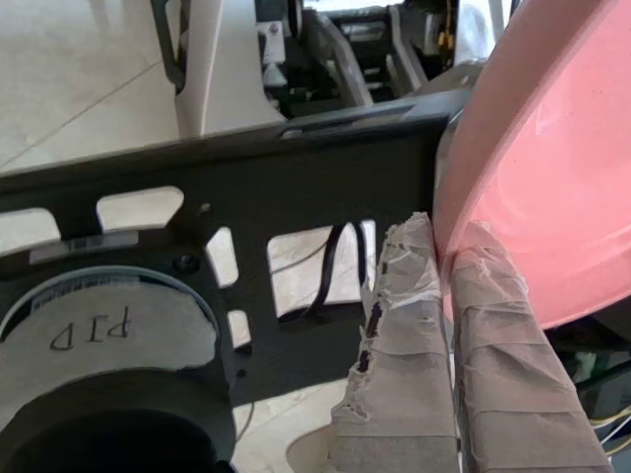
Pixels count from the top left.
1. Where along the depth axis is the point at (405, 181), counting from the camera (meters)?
About 0.265 meters
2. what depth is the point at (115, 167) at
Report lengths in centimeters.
About 24.3 centimeters
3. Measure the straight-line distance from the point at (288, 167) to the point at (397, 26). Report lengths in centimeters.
About 73.8 centimeters
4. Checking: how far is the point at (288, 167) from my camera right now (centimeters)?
About 25.3 centimeters
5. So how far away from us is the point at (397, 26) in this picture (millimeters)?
About 909 millimeters
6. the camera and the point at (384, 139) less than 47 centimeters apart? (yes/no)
Yes
